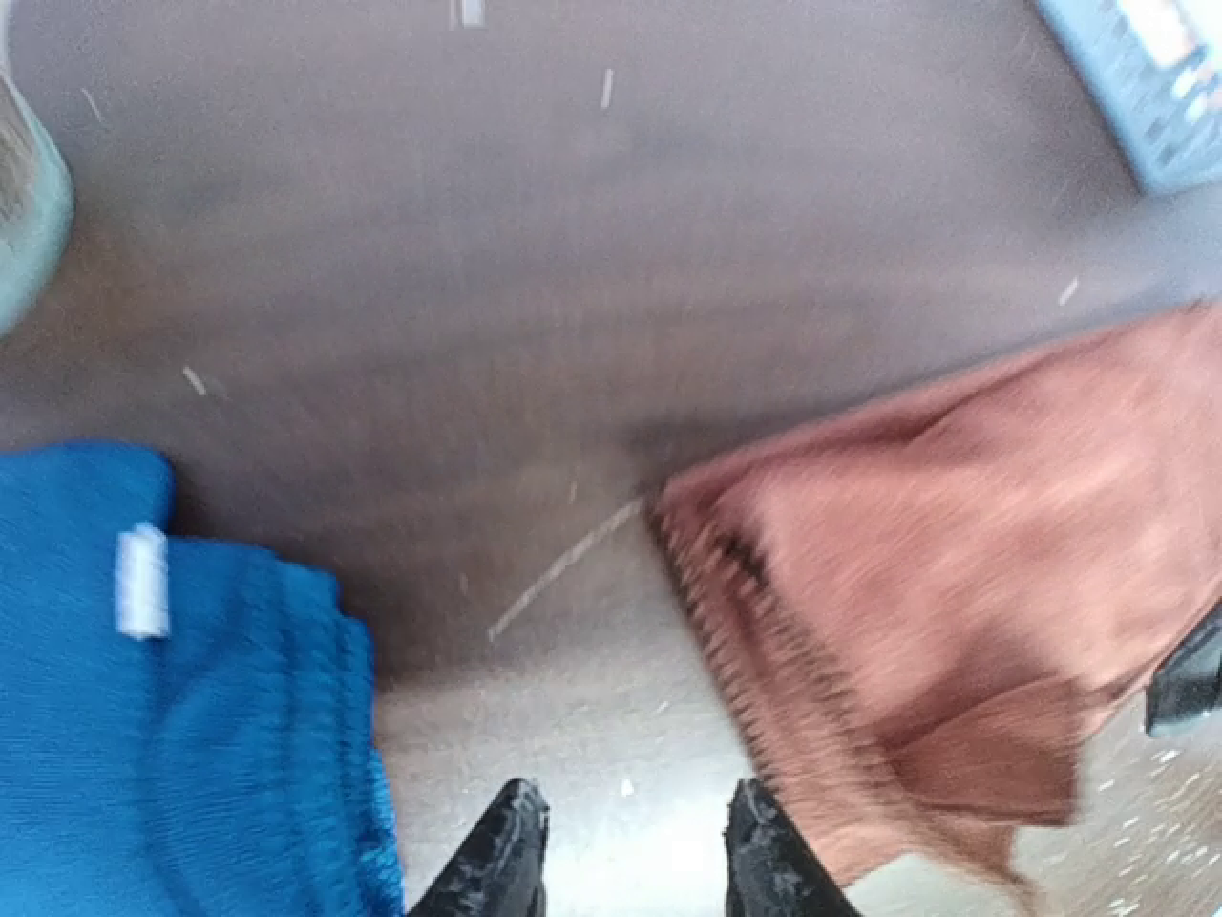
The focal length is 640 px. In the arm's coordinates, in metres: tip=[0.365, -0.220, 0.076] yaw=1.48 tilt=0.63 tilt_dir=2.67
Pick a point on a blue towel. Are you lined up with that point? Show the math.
Blue towel: at (193, 772)
Where the gripper would land if lowered straight down: (567, 724)
Offset right in the image: about -0.079 m
Offset up in the image: about -0.002 m
Image right, in the arm's axes = (cos(yaw), sin(yaw)) = (cos(1.48), sin(1.48)) = (0.091, 0.996)
Image up, in the arm's axes = (-sin(yaw), cos(yaw)) = (-0.996, 0.091)
Move = offset right * image right + offset up * image up = -0.079 * (0.091, 0.996) + (-0.002) * (-0.996, 0.091) = (-0.005, -0.079) m
New position = tip + move = (0.365, -0.220) + (-0.005, -0.079) = (0.360, -0.299) m
Length of the move = sqrt((-0.005)^2 + (-0.079)^2) = 0.079 m
Lined up (within 0.02 m)? 0.079 >= 0.02, so no
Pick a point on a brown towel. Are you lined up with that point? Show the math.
Brown towel: at (936, 577)
Where the gripper would land if lowered straight down: (567, 724)
Offset right in the image: about 0.116 m
Offset up in the image: about 0.036 m
Image right, in the arm's axes = (cos(yaw), sin(yaw)) = (cos(1.48), sin(1.48)) = (0.091, 0.996)
Image up, in the arm's axes = (-sin(yaw), cos(yaw)) = (-0.996, 0.091)
Move = offset right * image right + offset up * image up = 0.116 * (0.091, 0.996) + 0.036 * (-0.996, 0.091) = (-0.025, 0.119) m
New position = tip + move = (0.365, -0.220) + (-0.025, 0.119) = (0.340, -0.101) m
Length of the move = sqrt((-0.025)^2 + 0.119^2) = 0.122 m
Lined up (within 0.02 m)? 0.122 >= 0.02, so no
